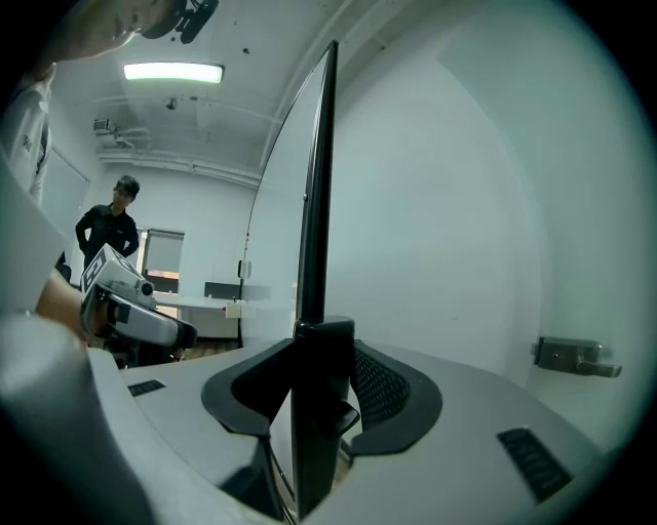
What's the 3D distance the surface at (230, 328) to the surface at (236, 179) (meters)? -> 2.572 meters
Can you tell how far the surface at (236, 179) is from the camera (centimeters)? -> 231.6 centimeters
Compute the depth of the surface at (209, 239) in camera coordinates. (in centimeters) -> 220.8 centimeters
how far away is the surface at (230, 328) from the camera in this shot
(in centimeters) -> 223.7 centimeters
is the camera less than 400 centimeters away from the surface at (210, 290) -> yes
